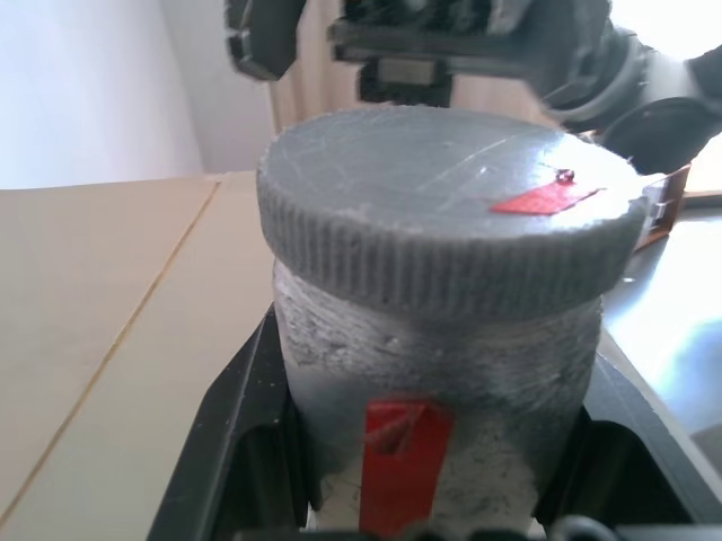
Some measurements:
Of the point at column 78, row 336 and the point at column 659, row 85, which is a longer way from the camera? The point at column 78, row 336.
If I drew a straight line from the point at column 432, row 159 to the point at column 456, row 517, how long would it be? Approximately 5.1 centimeters.
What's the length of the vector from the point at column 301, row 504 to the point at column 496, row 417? Approximately 3.4 centimeters.
